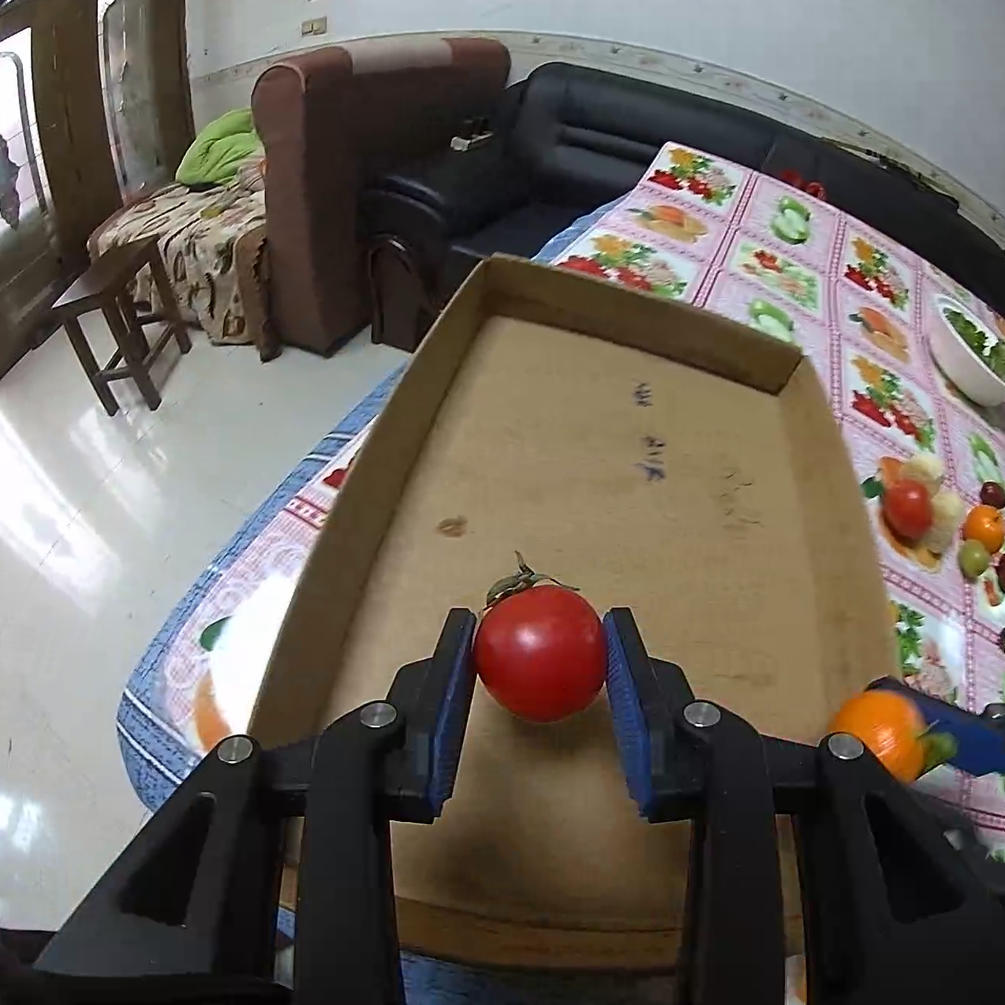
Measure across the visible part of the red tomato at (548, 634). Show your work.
Actual size ~ 3.3 cm
Opposite edges: (503, 708), (576, 590)
Size in pixels = sqrt((576 - 503)**2 + (708 - 590)**2) = 139 px
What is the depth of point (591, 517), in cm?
20.3
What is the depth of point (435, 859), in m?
0.118
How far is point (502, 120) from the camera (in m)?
1.265
